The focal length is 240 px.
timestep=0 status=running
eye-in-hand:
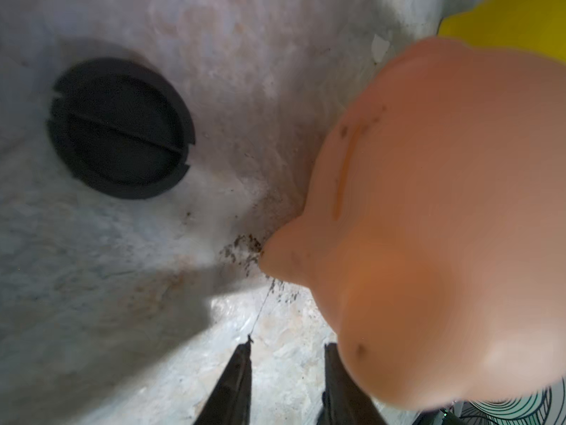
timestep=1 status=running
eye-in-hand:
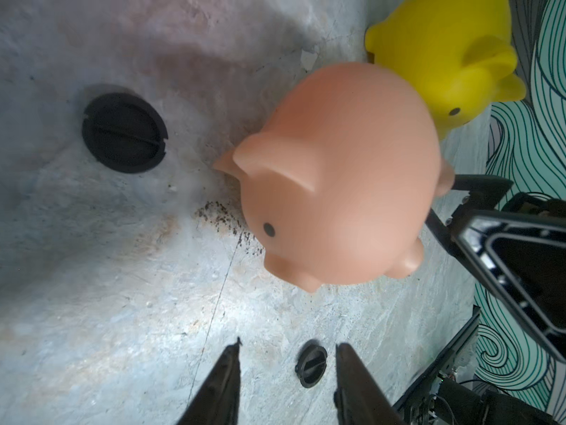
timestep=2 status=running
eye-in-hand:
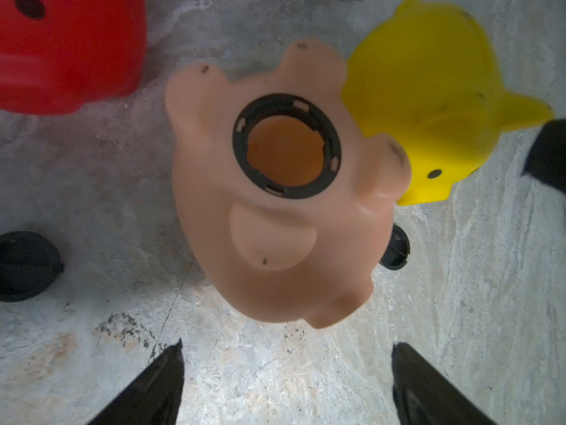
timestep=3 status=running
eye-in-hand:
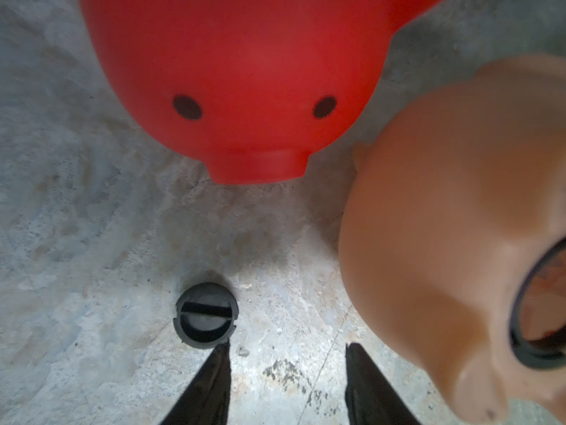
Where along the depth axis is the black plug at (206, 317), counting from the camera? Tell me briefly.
About 13.7 cm from the camera.
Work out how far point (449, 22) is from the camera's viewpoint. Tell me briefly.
Approximately 16.3 cm.
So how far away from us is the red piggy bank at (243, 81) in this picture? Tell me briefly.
Approximately 5.9 cm.
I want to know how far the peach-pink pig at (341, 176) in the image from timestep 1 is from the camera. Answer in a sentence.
The depth is 9.3 cm.
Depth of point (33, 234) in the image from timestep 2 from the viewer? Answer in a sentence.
I'd estimate 13.7 cm.
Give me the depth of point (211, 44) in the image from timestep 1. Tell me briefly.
About 14.6 cm from the camera.
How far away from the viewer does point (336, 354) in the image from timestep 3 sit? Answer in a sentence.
It's about 15.5 cm away.
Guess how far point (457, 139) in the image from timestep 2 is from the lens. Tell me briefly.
12.7 cm, roughly.
